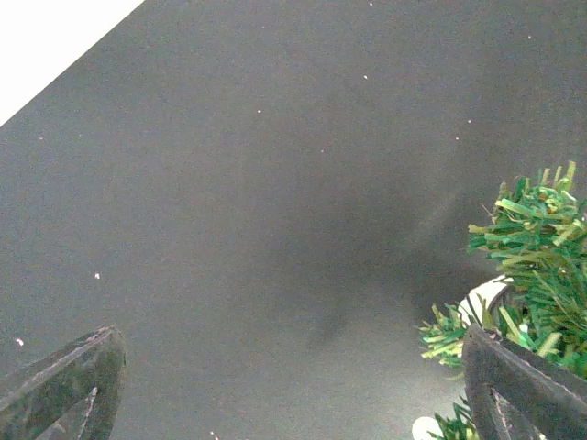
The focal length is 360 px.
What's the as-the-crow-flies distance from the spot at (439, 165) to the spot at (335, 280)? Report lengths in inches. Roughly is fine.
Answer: 5 in
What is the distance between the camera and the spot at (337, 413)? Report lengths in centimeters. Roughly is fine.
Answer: 29 cm
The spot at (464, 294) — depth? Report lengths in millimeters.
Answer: 299 mm
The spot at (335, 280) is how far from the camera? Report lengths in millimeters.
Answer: 307 mm
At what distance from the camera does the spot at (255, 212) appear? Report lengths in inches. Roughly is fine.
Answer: 13 in
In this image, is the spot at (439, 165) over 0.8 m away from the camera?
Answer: no
